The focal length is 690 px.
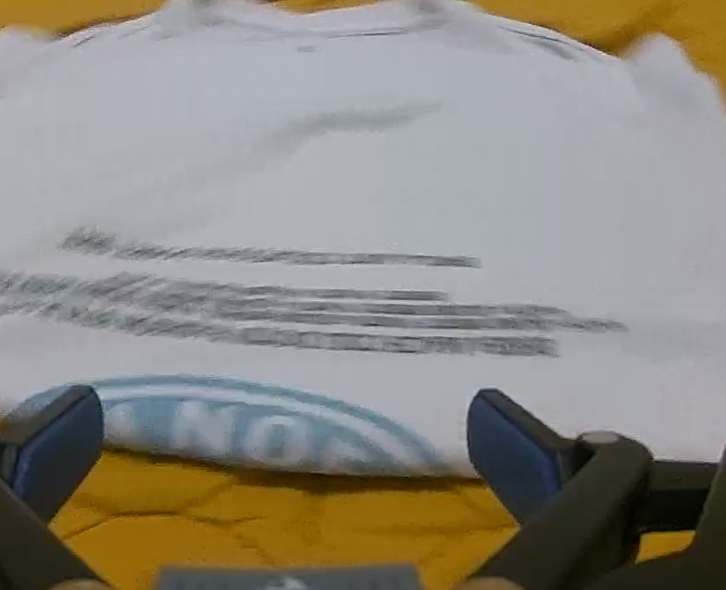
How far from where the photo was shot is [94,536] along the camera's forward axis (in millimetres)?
228

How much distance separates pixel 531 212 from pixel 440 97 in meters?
0.104

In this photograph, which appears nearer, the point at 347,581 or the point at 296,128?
the point at 347,581

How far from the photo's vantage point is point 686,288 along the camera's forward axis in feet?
0.980

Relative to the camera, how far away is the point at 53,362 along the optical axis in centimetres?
26.4

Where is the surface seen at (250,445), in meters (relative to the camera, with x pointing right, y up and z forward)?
(-0.039, -0.054, 0.244)

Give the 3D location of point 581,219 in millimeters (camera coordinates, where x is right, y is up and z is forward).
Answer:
(107, 35, 329)

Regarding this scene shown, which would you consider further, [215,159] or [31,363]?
[215,159]

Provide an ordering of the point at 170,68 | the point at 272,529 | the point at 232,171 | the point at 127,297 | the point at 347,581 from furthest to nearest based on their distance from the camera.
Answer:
the point at 170,68, the point at 232,171, the point at 127,297, the point at 272,529, the point at 347,581

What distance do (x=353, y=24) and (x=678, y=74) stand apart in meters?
0.223

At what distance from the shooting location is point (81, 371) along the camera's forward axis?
26.2cm

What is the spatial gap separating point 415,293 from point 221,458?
10.8cm

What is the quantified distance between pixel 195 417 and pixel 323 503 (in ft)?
0.184

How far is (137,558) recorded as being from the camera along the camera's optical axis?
8.85 inches

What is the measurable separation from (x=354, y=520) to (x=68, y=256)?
17.8 cm

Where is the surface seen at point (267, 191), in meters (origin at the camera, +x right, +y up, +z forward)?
(-0.047, 0.051, 0.337)

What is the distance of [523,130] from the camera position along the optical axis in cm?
37.6

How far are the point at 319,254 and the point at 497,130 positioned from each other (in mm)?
136

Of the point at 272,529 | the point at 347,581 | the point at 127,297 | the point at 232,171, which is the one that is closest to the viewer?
the point at 347,581

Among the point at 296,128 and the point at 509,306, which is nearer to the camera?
the point at 509,306

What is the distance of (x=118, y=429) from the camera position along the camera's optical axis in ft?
0.808

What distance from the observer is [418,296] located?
295 mm

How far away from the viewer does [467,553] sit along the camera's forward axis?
0.761 feet
